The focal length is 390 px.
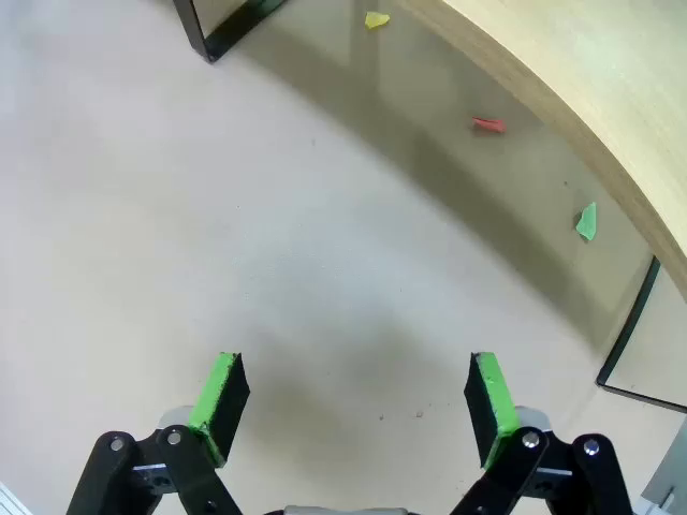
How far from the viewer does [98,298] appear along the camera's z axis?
0.227m

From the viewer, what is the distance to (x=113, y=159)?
232 millimetres

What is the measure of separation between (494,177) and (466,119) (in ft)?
0.155

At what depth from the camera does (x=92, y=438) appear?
220 mm

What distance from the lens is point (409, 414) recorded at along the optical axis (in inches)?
9.70

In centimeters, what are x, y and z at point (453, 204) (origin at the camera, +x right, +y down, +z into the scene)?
(7.5, -4.2, 25.7)

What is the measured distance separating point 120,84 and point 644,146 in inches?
12.39

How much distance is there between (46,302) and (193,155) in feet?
0.501

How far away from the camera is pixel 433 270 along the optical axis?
25.3 centimetres

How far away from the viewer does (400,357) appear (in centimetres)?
24.8

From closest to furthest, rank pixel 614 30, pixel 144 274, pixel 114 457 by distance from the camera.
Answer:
pixel 114 457
pixel 614 30
pixel 144 274

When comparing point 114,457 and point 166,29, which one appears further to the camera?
point 166,29

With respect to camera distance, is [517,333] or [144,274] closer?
[144,274]

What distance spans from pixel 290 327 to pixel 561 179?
0.766ft

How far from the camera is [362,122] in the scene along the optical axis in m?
0.253

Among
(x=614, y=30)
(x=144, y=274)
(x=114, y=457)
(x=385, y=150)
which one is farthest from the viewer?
(x=385, y=150)

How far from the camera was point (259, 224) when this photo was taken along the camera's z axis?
0.242 metres

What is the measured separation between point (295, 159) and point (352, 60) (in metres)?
0.088

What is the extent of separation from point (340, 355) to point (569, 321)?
17.8 cm

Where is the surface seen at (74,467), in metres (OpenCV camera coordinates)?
(-0.205, 0.154, 0.216)

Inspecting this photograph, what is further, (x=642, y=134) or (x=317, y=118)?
(x=317, y=118)

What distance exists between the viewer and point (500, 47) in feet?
0.309

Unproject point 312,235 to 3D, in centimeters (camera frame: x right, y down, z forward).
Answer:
(-1.9, -1.9, 24.5)
